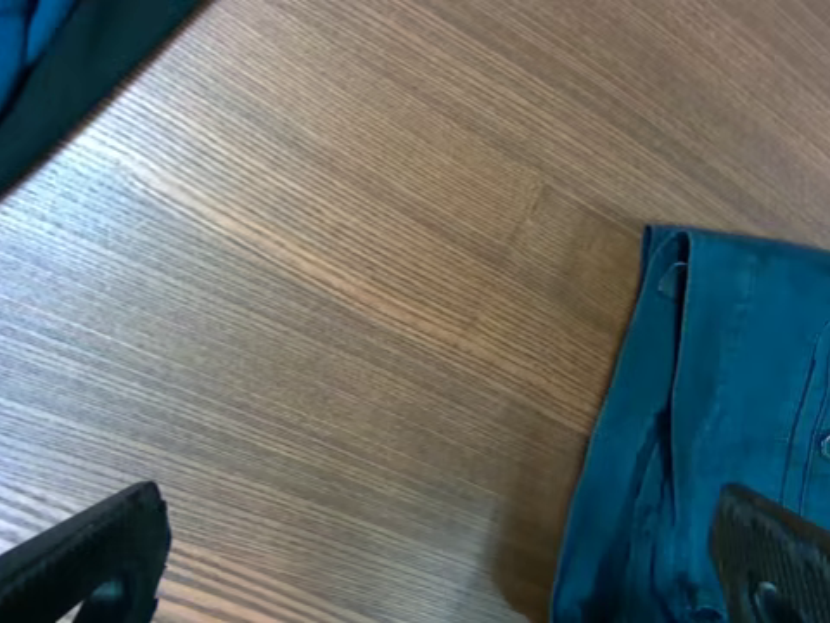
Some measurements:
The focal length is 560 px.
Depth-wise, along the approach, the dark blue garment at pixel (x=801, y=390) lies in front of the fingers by 18 centimeters.
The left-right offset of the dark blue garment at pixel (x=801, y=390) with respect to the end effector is 19 centimeters right.
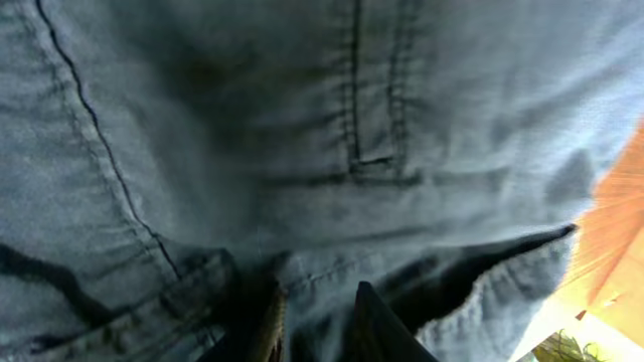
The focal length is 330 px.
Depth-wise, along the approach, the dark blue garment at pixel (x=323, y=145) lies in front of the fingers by 1 centimeter.
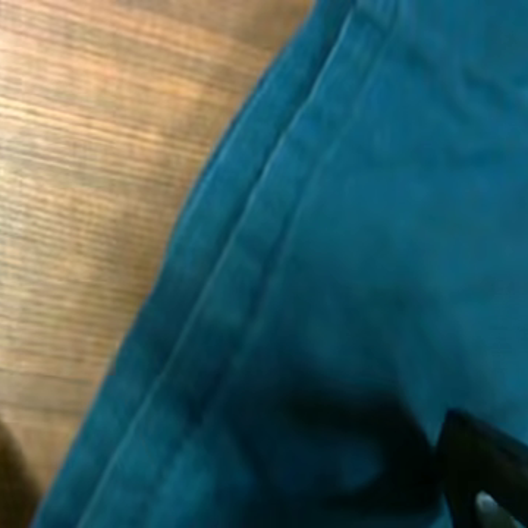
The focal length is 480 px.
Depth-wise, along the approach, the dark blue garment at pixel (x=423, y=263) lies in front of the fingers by 4 centimeters.
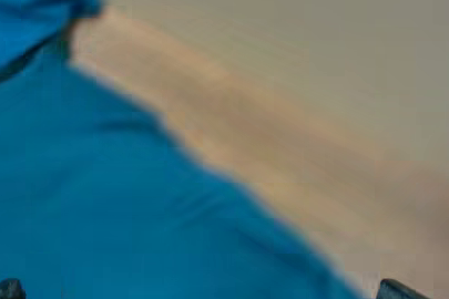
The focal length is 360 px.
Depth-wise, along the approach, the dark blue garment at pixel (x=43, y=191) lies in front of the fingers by 22 centimeters.
